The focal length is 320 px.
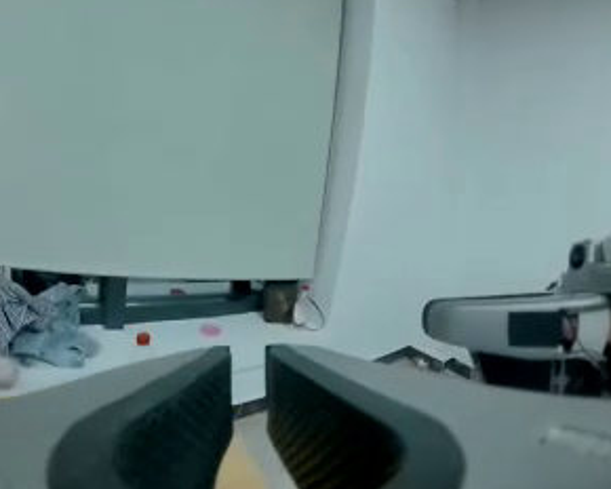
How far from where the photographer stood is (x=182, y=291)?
4.997 feet

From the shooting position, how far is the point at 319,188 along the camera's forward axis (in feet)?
4.987

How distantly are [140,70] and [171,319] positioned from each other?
1.037 metres

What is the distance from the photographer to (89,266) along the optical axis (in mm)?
972

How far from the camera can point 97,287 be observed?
1.134 meters

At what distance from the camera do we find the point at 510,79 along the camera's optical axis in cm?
178.7

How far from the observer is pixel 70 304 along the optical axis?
37.53 inches

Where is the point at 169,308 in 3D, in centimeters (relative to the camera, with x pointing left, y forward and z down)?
(58.4, 132.1, 30.0)

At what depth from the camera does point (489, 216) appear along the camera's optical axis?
1978mm

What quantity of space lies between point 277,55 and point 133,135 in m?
0.707

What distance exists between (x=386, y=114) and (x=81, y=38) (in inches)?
53.83

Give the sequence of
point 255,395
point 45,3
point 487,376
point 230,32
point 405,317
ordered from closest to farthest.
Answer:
point 487,376 → point 45,3 → point 230,32 → point 255,395 → point 405,317

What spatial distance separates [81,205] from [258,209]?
711 mm

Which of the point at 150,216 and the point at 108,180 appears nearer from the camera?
the point at 108,180

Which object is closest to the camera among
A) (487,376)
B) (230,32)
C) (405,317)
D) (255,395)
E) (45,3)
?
(487,376)

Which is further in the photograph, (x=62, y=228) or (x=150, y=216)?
(x=150, y=216)

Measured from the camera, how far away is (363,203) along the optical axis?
4.944 ft

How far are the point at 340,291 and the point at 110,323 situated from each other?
1.015 metres

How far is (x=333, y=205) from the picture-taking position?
59.30 inches

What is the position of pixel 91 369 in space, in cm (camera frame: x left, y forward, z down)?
(65.5, 86.2, 43.3)

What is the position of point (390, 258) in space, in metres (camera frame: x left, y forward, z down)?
(-0.462, 1.765, 0.079)

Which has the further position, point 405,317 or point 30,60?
point 405,317

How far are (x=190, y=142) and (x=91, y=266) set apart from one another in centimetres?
59.1
